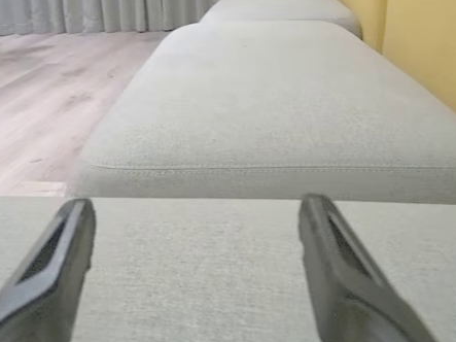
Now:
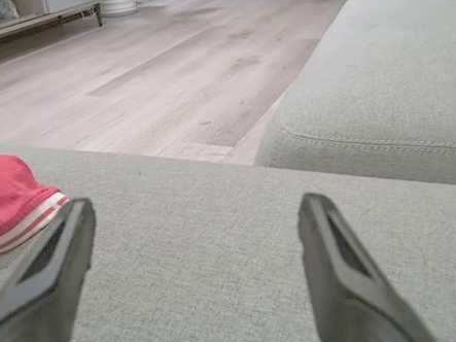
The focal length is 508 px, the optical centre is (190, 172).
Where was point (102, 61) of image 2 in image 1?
out of view
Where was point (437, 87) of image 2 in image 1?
[213, 118]
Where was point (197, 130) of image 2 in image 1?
[27, 168]
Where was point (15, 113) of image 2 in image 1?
out of view
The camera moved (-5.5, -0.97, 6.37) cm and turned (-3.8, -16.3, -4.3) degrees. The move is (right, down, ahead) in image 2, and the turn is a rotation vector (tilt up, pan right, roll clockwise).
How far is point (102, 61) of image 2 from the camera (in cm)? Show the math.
In image 1: out of view, so can't triangulate
Estimated depth: about 232.9 cm
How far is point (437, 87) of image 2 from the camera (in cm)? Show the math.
In image 1: (213, 118)
Lens distortion: small
Corrected for the turn = (213, 118) rotated by (3.8, 16.3, 4.3) degrees = (370, 87)
Parallax in x = 370 - 437 = -67 px
Pixels from centre = 370 - 190 = 180 px
Depth = (focal length * move right - pixels from centre * move ahead) / parallax = (508 * (-5.5) - 180 * 6.37) / (-67) = (-2794 - 1146.6) / (-67) = -3940.6 / (-67) = 58.8 cm
